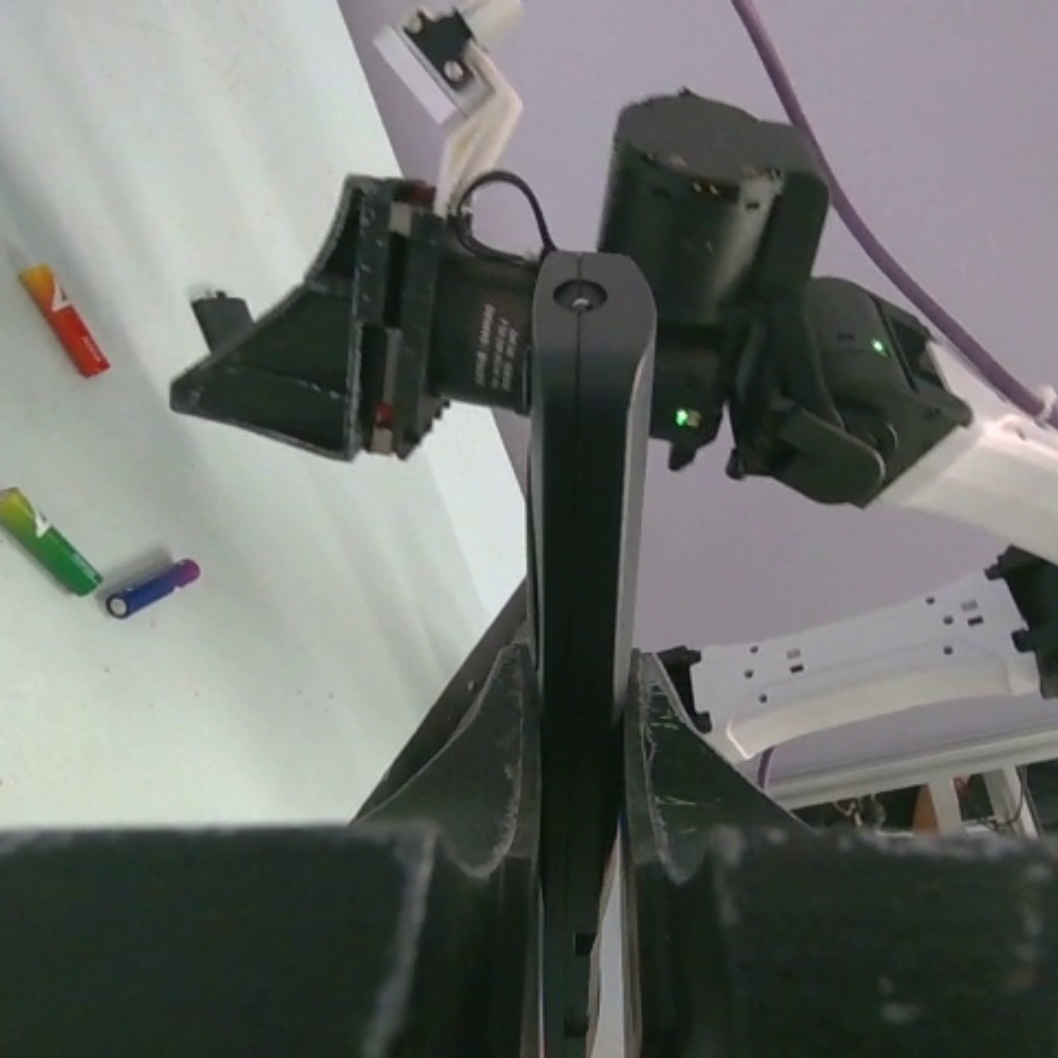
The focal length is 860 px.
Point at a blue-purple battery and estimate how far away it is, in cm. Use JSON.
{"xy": [166, 583], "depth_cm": 33.5}
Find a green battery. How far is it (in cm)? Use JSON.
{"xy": [9, 508], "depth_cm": 28.0}
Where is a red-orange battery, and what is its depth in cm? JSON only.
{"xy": [40, 281], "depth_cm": 31.7}
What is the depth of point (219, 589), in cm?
37.5
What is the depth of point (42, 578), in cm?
29.2
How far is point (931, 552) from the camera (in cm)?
81.1
